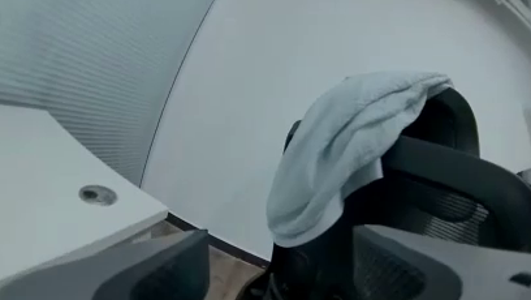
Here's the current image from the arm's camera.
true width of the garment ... 109 mm
